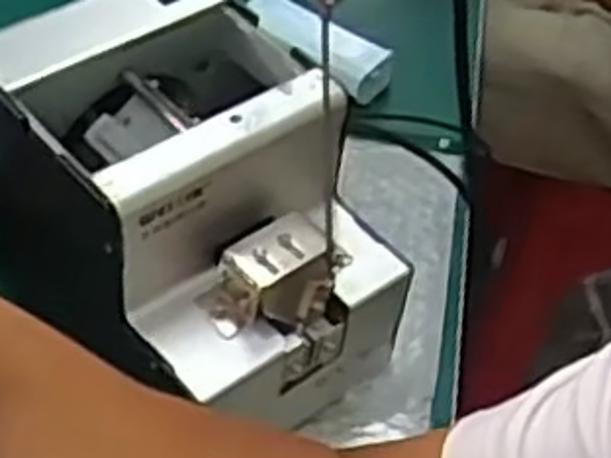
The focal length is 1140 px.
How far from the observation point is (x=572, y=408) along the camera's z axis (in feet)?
1.179

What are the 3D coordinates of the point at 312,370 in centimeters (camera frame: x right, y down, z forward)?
(0.3, 6.4, 51.1)

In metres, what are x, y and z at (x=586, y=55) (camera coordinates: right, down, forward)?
(0.251, -0.155, 1.011)

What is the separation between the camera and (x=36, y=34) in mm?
498

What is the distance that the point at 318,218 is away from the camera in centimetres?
52.6

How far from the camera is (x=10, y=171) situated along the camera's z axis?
1.817 ft

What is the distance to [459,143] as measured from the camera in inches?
27.21

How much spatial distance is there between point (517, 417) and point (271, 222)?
0.166 m

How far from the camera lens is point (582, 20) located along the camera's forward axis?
41.48 inches

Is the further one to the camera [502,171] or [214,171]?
[502,171]

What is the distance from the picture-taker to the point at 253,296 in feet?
1.576

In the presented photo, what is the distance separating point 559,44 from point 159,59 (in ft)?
1.914

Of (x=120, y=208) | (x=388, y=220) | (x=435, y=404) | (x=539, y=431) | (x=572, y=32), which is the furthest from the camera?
(x=572, y=32)

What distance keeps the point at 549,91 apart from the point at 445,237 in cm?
36.9

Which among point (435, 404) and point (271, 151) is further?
point (435, 404)

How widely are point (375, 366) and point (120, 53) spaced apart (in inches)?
7.68

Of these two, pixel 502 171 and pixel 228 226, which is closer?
pixel 228 226

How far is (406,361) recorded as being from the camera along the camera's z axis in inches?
22.30

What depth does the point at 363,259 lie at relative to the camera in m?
0.511

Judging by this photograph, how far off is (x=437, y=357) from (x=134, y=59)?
0.211 m

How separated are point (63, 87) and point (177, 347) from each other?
0.410ft

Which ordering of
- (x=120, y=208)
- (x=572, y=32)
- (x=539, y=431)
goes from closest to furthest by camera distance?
(x=539, y=431), (x=120, y=208), (x=572, y=32)

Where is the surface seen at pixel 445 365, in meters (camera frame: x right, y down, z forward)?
(0.071, 0.069, 0.574)
